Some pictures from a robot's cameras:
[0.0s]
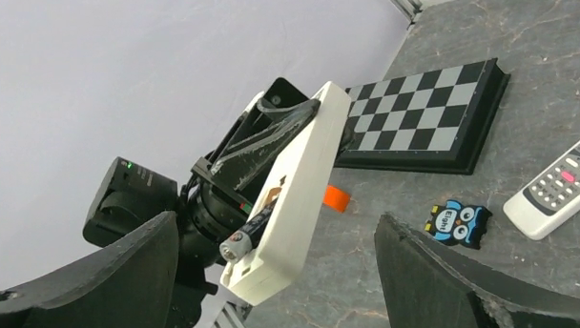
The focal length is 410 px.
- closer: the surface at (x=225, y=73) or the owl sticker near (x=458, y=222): owl sticker near (x=458, y=222)
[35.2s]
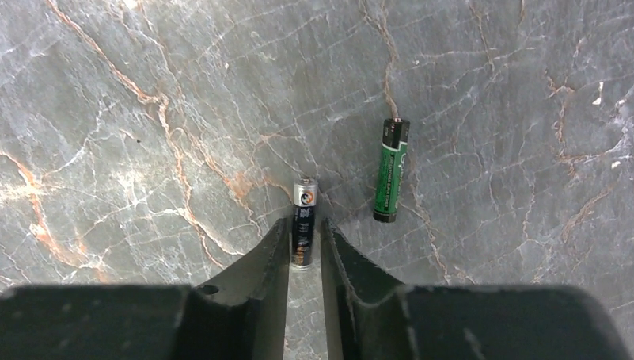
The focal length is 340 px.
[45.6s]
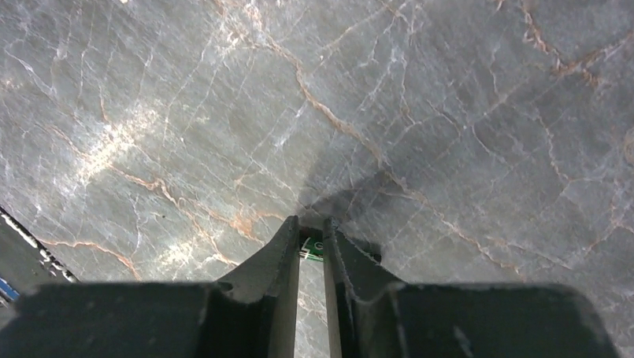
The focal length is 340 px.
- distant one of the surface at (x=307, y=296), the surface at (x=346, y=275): surface at (x=307, y=296)
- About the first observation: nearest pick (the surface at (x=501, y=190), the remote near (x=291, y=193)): remote near (x=291, y=193)
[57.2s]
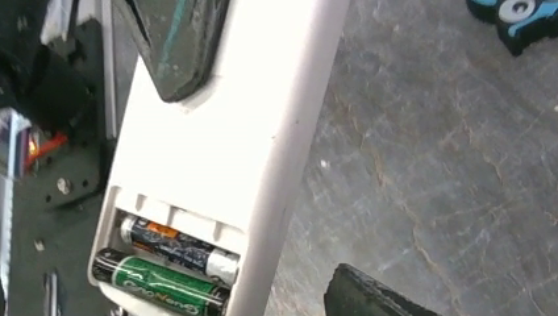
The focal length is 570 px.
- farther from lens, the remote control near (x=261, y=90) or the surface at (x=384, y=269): surface at (x=384, y=269)
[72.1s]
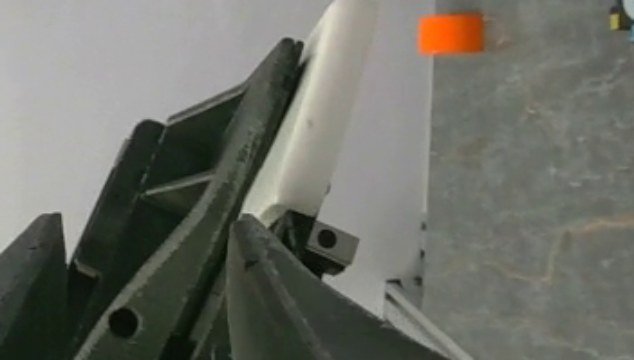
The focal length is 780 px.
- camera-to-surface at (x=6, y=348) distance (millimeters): 85
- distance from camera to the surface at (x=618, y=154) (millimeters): 528
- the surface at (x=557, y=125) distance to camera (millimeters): 585
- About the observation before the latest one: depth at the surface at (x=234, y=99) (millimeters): 138
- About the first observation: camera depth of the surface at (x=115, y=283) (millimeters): 91
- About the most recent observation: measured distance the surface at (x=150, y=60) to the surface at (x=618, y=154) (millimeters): 437
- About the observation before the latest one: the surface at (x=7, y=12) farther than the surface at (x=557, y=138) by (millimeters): 57
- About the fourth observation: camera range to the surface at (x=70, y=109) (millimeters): 470
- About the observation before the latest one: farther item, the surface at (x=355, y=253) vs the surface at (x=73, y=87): surface at (x=73, y=87)
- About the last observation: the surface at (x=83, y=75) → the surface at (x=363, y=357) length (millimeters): 721
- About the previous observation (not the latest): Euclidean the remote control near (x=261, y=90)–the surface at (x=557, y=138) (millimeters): 256
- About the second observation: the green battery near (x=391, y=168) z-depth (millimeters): 137
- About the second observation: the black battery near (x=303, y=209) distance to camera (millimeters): 145
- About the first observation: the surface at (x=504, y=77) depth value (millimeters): 561
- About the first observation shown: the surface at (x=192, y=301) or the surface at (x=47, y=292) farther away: surface at (x=192, y=301)
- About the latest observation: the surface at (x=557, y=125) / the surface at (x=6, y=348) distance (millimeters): 541
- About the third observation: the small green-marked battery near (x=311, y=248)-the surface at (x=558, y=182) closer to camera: surface at (x=558, y=182)
